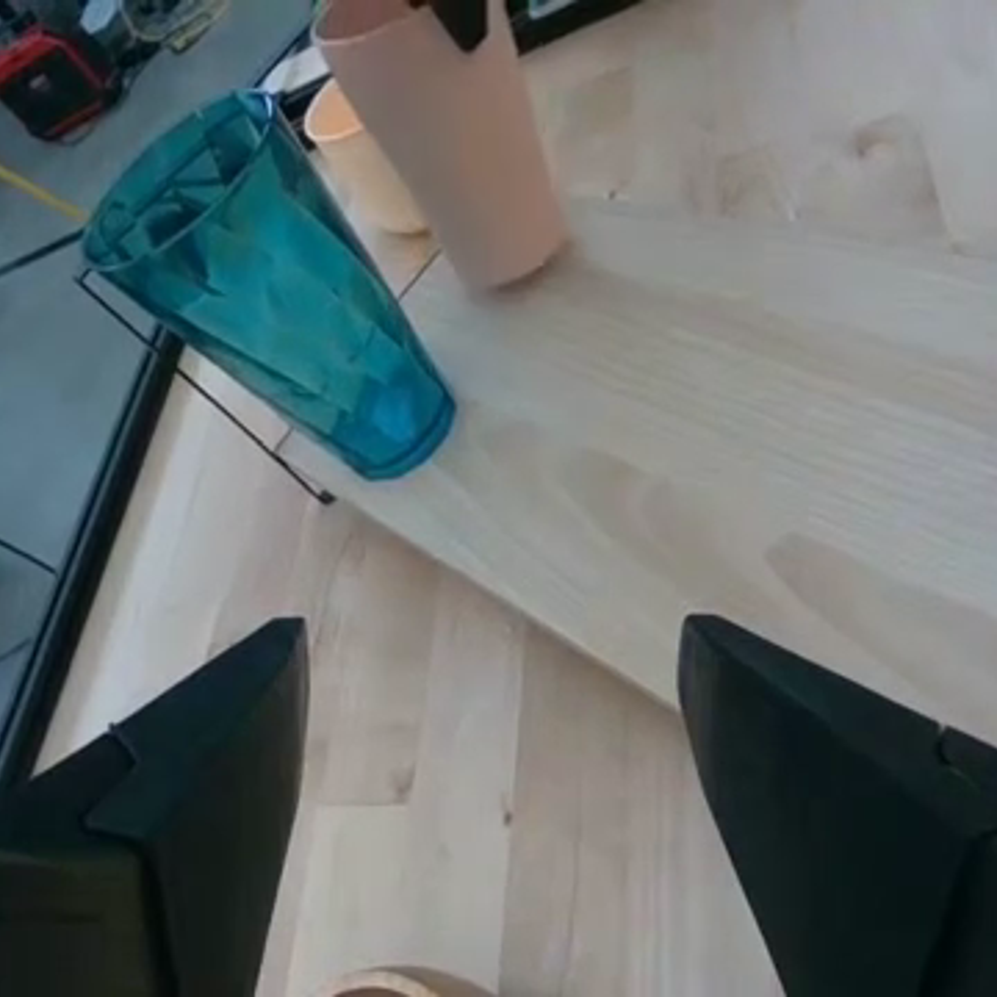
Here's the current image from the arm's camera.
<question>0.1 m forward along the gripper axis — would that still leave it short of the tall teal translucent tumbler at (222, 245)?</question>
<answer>Yes.</answer>
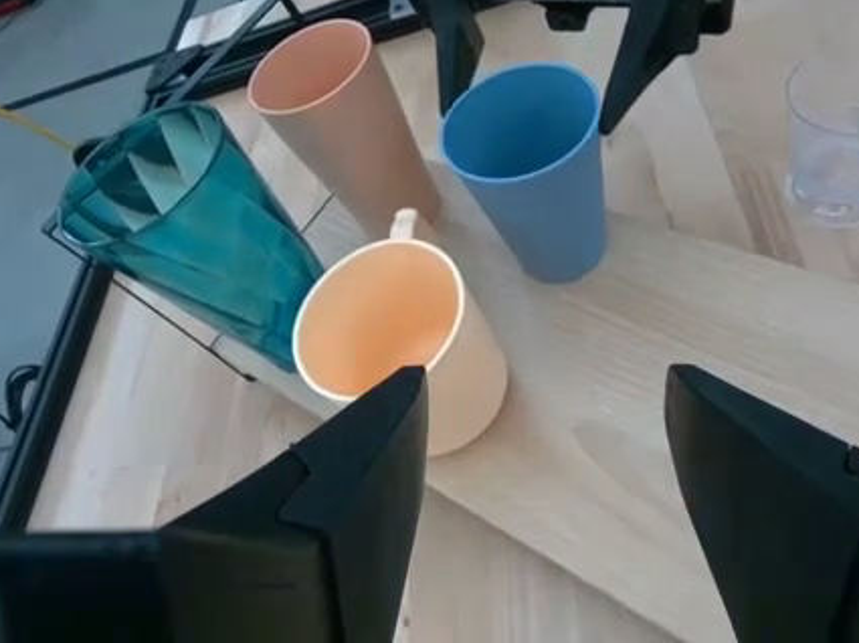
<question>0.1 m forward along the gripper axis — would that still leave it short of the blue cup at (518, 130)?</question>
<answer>Yes.</answer>
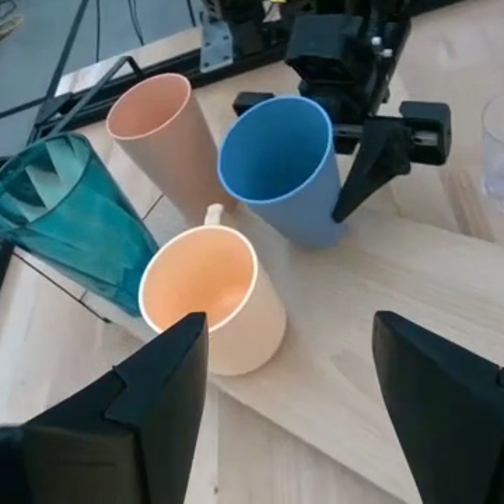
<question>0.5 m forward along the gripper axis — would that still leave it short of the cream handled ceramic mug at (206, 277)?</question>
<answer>No.</answer>
